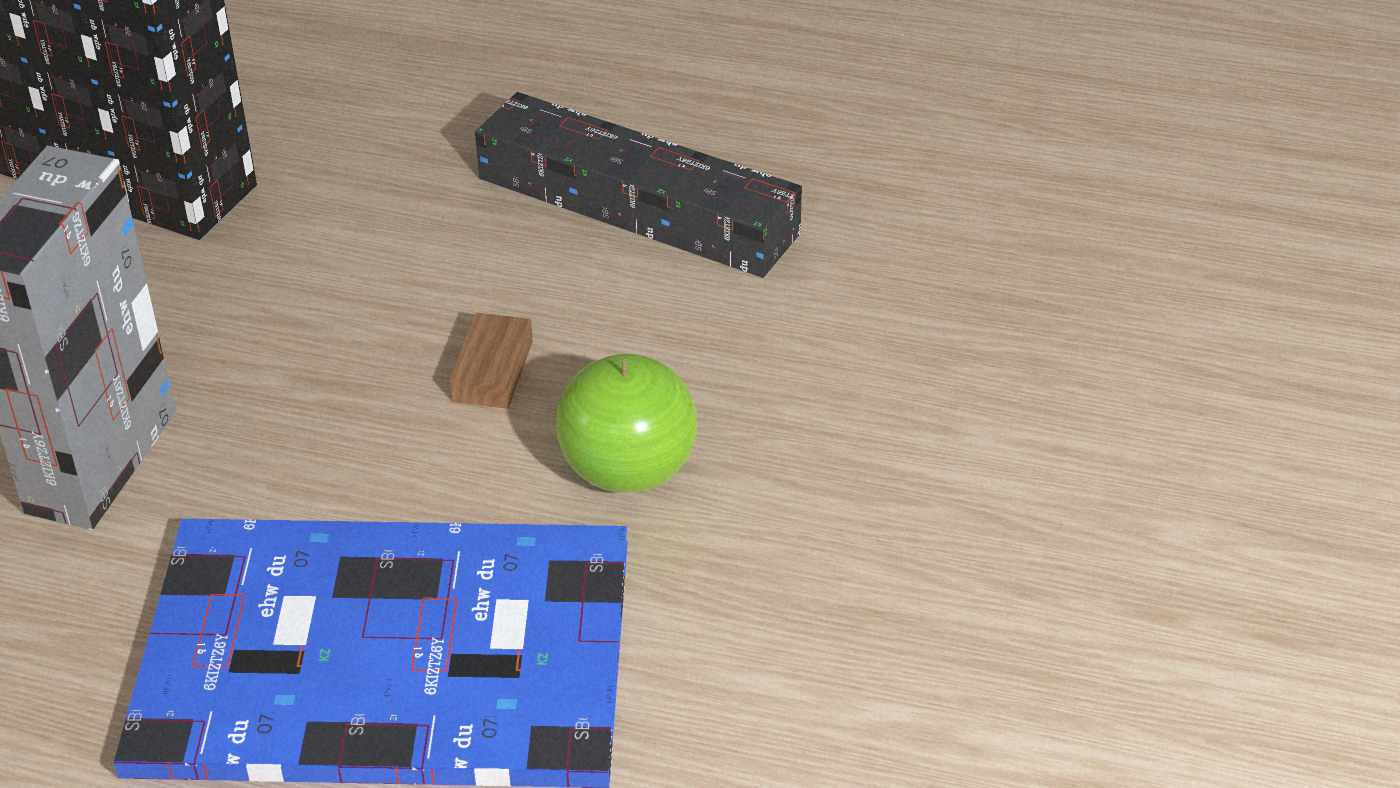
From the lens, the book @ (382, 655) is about 107.5 centimeters away.
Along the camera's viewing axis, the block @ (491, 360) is 122.2 centimeters out.
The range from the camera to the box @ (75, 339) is 109.6 centimeters.
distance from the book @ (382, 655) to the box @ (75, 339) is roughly 21.7 centimeters
